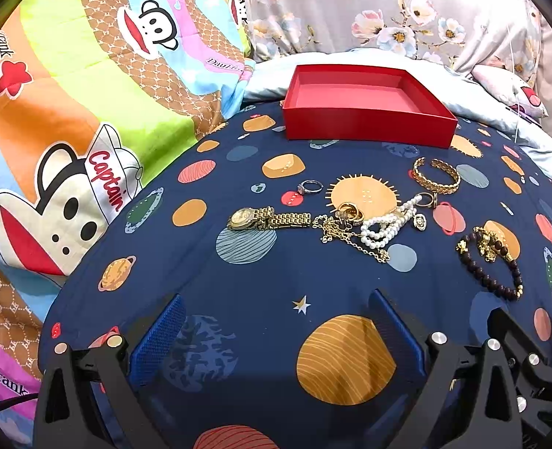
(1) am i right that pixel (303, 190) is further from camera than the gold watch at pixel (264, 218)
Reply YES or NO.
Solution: YES
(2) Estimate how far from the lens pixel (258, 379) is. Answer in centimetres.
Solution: 9.7 cm
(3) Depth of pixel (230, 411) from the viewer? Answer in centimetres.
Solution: 8.3 cm
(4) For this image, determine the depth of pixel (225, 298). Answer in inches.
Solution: 5.4 in
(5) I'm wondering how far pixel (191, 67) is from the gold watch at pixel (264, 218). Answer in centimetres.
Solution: 52.3 cm
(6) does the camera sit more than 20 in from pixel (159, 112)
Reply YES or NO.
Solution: NO
